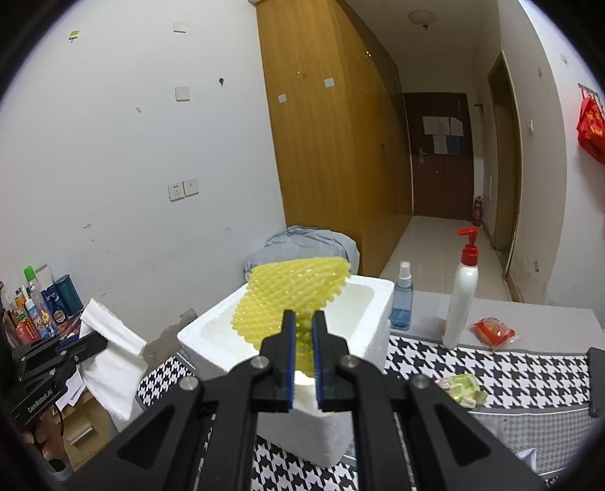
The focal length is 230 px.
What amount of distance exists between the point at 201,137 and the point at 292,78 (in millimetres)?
741

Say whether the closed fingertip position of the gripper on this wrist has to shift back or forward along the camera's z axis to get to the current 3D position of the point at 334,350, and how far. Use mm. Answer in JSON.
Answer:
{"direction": "back", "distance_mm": 42}

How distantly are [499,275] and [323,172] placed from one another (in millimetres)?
1883

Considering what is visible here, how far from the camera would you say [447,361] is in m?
0.291

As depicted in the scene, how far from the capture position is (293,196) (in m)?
1.621

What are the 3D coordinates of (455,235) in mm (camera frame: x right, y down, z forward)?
(2024, -282, 2585)

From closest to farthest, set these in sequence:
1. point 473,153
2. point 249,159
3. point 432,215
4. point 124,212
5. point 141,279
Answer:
point 124,212 < point 141,279 < point 249,159 < point 473,153 < point 432,215

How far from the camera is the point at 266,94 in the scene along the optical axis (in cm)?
135.4

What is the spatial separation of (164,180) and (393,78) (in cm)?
304.3

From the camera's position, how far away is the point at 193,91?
3.002 ft

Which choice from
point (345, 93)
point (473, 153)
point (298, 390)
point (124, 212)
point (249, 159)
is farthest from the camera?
point (473, 153)

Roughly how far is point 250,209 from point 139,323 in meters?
0.949

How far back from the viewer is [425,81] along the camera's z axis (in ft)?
8.021

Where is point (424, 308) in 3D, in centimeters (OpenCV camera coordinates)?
(24.9, 10.7, 42.3)

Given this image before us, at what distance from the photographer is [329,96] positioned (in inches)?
45.56

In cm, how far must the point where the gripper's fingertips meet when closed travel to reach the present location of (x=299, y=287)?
2.1

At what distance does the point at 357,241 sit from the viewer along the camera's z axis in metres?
1.502

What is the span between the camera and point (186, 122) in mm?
943

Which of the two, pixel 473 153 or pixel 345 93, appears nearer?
pixel 345 93

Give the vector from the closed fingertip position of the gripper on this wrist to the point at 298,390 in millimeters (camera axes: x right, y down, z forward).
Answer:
(-4, 54, 8)

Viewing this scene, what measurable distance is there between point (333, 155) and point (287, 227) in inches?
26.38

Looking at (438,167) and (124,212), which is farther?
(438,167)

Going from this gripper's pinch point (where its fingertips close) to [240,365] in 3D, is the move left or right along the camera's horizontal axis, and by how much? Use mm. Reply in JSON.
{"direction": "left", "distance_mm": 24}

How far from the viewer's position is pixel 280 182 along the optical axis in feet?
5.347

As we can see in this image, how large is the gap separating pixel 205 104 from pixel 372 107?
4.130 feet

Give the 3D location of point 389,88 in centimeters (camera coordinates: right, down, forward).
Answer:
(100.7, -196.6, 203.0)

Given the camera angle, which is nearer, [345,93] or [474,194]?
[345,93]
